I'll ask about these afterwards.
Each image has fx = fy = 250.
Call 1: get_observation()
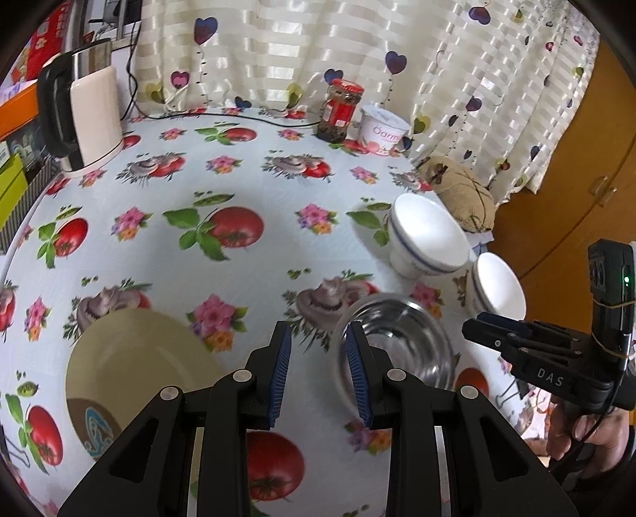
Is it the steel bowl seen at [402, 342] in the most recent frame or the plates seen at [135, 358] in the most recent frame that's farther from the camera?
the steel bowl
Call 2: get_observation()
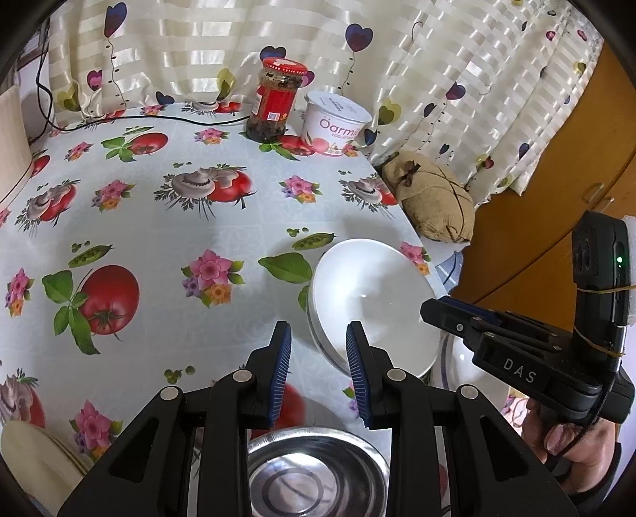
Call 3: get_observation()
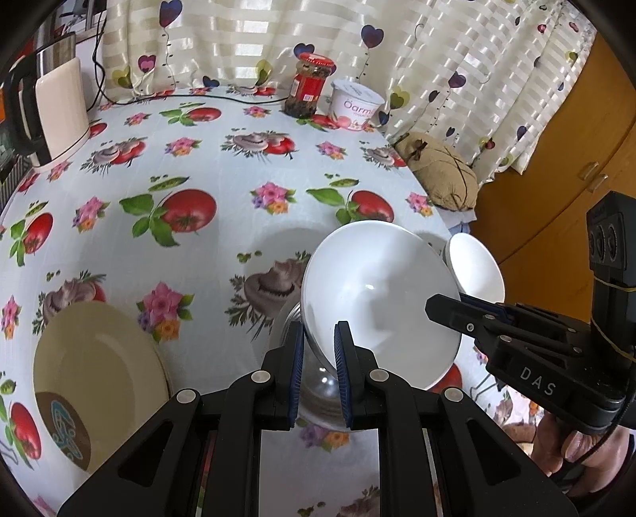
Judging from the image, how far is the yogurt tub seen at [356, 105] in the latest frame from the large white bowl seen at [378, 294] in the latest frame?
0.401 m
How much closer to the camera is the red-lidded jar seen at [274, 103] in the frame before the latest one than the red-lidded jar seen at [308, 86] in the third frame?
0.070 m
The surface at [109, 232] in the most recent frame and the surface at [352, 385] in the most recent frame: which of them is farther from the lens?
the surface at [109, 232] in the most recent frame
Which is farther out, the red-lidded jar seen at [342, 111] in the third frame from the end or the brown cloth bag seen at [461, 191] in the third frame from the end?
the brown cloth bag
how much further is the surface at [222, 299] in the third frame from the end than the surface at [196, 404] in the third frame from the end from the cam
0.156 m
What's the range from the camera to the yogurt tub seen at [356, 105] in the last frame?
0.399 m
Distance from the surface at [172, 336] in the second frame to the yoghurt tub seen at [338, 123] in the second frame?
0.351 m
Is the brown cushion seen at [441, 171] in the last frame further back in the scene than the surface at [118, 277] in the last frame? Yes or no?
yes
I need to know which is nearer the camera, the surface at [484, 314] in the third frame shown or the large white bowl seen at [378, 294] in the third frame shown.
the surface at [484, 314] in the third frame shown
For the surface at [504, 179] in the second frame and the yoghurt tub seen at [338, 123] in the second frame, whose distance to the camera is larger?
the surface at [504, 179] in the second frame
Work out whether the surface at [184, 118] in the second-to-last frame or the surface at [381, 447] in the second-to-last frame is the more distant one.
the surface at [184, 118] in the second-to-last frame
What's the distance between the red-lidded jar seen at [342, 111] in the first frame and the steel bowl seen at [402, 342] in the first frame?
0.418 m
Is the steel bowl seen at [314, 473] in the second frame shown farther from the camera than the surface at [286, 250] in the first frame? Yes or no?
no
